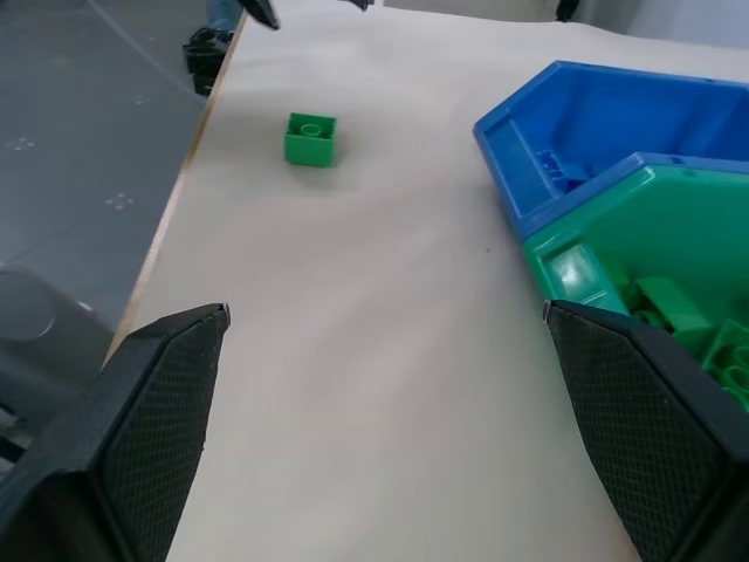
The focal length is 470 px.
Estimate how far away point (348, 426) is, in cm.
19.0
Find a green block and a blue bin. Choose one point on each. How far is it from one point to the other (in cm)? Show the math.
Green block: pixel (310, 134), depth ≈ 31.5 cm
Blue bin: pixel (583, 125), depth ≈ 31.8 cm
Difference in the image plane ≈ 18.8 cm
Depth difference = 31.8 - 31.5 = 0.3 cm
Straight-line distance = √(difference in the image plane² + depth difference²) = √(18.8² + 0.3²) = 18.8 cm
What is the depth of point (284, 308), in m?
0.229
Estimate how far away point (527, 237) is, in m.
0.241
